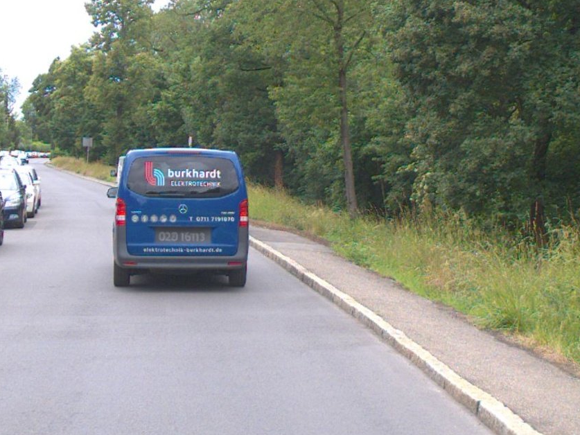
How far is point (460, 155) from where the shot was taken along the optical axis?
21.7 metres

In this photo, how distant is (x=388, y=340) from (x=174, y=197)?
17.4 feet

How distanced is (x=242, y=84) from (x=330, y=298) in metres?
54.5

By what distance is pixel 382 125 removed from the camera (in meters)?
41.7

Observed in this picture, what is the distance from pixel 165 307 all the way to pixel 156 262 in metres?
3.06

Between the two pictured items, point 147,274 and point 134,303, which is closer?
point 134,303

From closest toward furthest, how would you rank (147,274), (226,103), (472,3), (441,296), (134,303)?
(134,303) < (441,296) < (147,274) < (472,3) < (226,103)

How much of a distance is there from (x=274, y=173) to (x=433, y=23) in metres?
46.9

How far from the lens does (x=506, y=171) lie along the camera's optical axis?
21111mm

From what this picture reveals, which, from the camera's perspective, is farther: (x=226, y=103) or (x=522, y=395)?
(x=226, y=103)

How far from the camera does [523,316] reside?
11626mm

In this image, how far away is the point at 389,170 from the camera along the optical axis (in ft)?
135

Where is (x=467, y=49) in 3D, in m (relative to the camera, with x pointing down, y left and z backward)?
(-2.97, -3.27, -20.70)

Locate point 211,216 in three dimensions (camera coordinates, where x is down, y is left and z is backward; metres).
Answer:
(-0.02, 1.02, -14.50)

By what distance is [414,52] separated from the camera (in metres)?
21.2

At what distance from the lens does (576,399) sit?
6.85 m

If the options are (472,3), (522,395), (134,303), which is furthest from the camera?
(472,3)

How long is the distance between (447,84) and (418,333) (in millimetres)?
12271

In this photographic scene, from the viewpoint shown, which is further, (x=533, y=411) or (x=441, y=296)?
(x=441, y=296)

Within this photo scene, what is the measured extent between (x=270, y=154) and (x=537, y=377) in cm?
6589

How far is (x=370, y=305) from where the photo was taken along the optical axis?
11.8 metres

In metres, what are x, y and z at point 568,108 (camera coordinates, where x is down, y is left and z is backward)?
(-1.85, -4.93, -19.98)

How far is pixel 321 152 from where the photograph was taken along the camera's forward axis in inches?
1912
